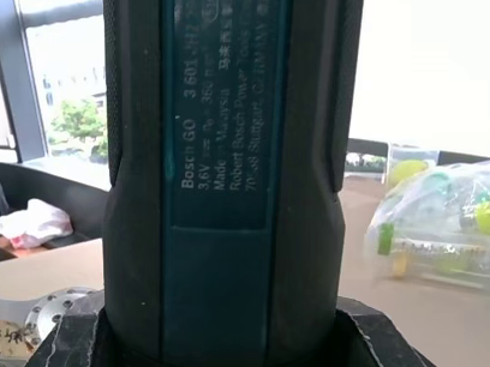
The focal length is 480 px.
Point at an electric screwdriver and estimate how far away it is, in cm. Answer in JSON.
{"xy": [232, 58], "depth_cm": 5.8}
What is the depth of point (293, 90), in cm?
5.9
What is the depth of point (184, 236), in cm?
6.4
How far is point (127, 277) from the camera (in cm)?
6.9
